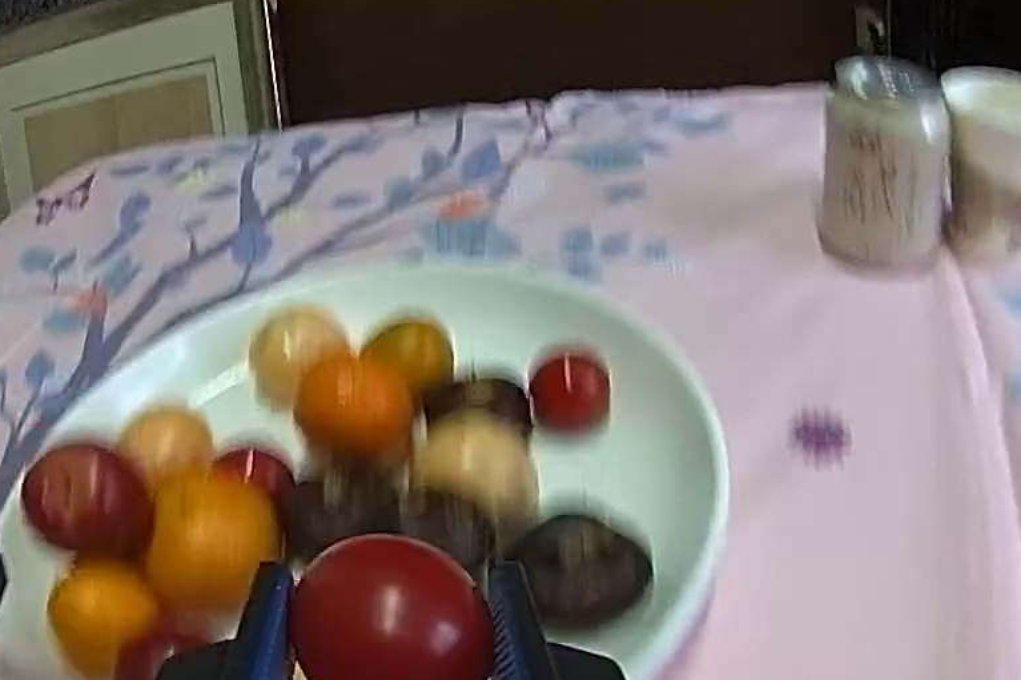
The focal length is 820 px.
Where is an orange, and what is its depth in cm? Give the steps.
Location: (213, 526)
Edges: (152, 534), (277, 555)
Apparent size = sqrt((277 - 152)^2 + (555 - 534)^2) = 127 px
Physical size ≈ 4.0 cm
Depth = focal length * physical size / apparent size = 820 * 4.0 / 127 = 25.8 cm
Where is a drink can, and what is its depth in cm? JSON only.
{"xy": [887, 117], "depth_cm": 30.7}
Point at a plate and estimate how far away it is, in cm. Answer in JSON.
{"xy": [650, 471], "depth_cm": 26.5}
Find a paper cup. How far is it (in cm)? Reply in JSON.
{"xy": [1004, 117], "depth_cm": 28.9}
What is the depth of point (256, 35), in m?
1.12
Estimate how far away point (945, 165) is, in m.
0.32
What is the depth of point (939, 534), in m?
0.23
